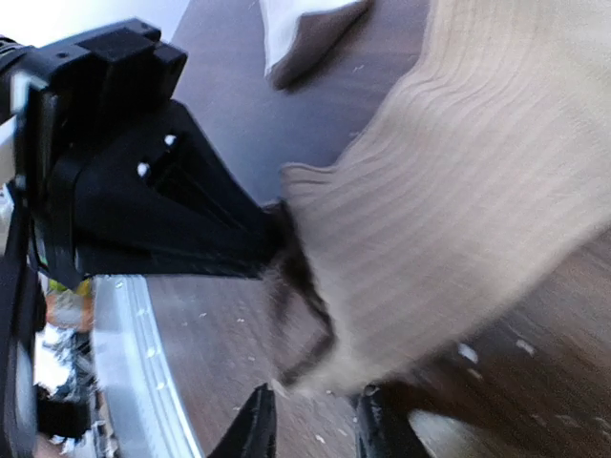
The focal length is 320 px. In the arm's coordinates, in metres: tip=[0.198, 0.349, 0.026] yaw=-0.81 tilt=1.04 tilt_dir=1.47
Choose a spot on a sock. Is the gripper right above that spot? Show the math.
Sock: at (458, 191)
Where the gripper would land: (348, 392)
Gap right in the picture ≈ 0.047 m
Gap up in the picture ≈ 0.059 m
Picture right, in the arm's axes = (cos(yaw), sin(yaw)) = (cos(-0.81), sin(-0.81)) = (0.689, -0.724)
Picture up, in the arm's axes = (-sin(yaw), cos(yaw)) = (0.724, 0.689)
Move = gap right × picture right + gap up × picture up = 0.047 × (0.689, -0.724) + 0.059 × (0.724, 0.689) = (0.075, 0.007) m
Target = tip + move = (0.198, 0.349) + (0.075, 0.007) = (0.273, 0.356) m
Length of the move = √(0.075² + 0.007²) = 0.075 m
Lined up (within 0.02 m)? 0.075 ≥ 0.02, so no
